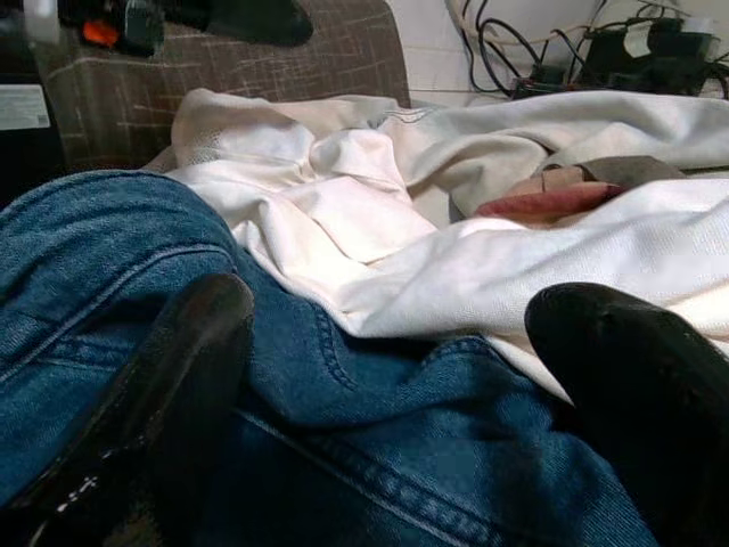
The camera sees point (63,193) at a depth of 10.9 centimetres.
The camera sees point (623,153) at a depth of 22.3 centimetres.
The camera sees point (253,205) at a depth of 19.3 centimetres.
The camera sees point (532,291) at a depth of 12.4 centimetres.
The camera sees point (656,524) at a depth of 7.2 centimetres.
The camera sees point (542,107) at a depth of 25.6 centimetres.
